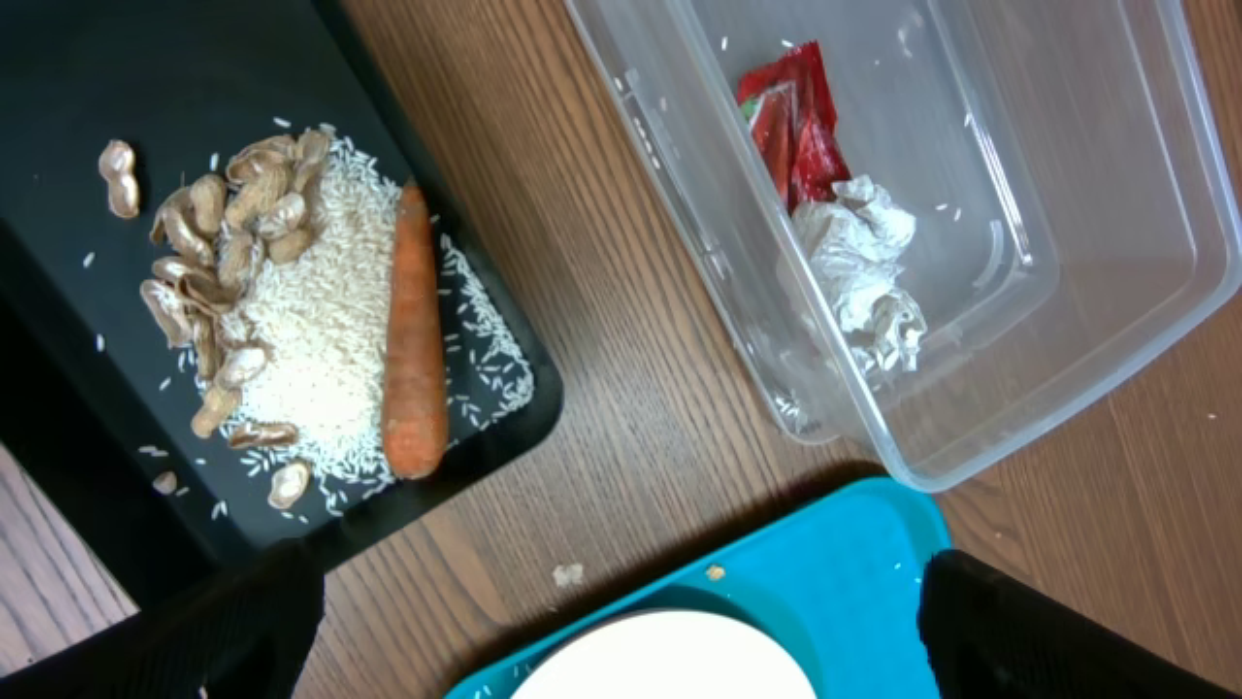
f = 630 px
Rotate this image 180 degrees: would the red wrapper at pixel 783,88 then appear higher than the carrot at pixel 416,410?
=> no
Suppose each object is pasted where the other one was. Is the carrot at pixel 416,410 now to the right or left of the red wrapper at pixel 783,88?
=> right
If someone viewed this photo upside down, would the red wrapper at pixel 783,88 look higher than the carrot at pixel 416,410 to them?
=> no
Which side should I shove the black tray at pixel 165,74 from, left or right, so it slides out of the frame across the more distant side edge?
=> left
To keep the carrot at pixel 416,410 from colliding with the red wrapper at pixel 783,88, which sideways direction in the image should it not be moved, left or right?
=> right
